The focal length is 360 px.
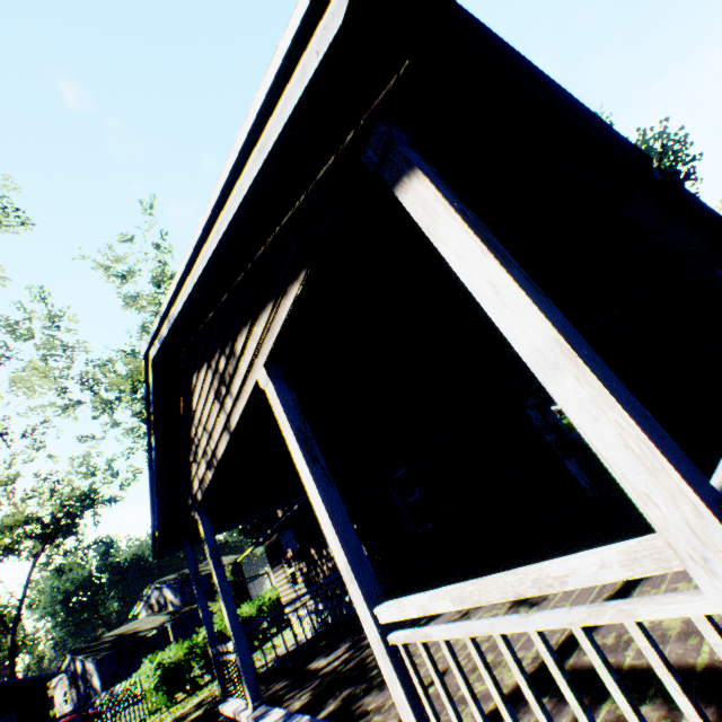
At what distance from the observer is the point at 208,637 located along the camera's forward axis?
805cm

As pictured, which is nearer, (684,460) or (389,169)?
(684,460)

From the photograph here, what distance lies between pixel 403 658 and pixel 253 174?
12.0 feet

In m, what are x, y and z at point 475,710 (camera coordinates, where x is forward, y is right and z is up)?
(2.23, 0.71, -2.16)

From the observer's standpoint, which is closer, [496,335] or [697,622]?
[697,622]

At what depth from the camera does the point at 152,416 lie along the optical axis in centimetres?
668

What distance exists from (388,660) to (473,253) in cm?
301

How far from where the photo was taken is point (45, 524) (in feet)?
142

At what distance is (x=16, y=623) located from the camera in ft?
131

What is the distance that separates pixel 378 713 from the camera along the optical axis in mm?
3830

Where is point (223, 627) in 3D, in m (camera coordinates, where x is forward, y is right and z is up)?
(21.31, -8.09, -15.75)

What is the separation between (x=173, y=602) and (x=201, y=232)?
60.3 meters

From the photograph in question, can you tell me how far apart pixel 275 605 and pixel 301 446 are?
26.9 metres

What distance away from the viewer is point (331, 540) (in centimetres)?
321

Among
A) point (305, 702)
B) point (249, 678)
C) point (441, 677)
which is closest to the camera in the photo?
point (441, 677)

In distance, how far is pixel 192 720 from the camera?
12.8 meters

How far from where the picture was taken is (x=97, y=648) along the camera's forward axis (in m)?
39.5

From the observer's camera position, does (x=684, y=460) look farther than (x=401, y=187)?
No

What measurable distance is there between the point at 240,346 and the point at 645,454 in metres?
3.86

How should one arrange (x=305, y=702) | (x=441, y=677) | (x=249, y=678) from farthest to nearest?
1. (x=249, y=678)
2. (x=305, y=702)
3. (x=441, y=677)

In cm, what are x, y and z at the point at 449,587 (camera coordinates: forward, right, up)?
(232, 57, -146)

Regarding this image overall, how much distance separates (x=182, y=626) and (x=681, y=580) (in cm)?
5808

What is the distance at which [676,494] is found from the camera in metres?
1.27
